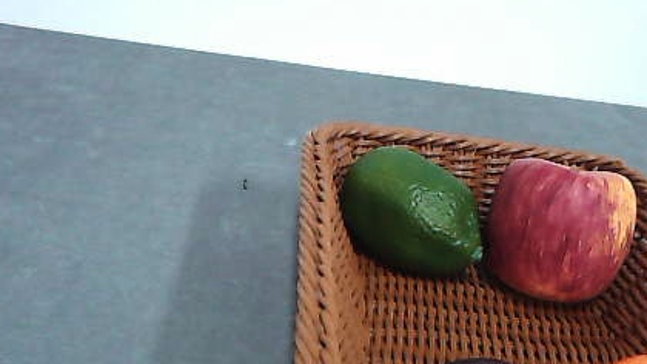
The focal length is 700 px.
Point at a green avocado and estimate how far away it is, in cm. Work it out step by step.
Location: (408, 212)
Edges: (345, 176), (481, 255)
Size in pixels = √((481 − 345)² + (255 − 176)²) = 157 px
Real size ≈ 8.3 cm
Distance = focal length × real size ÷ size in pixels = 700 × 8.3 ÷ 157 = 37.0 cm
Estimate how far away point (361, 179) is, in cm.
36.5
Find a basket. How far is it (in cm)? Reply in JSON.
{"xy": [375, 324], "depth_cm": 33.5}
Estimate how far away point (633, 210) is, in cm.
34.3
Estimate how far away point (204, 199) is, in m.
0.443
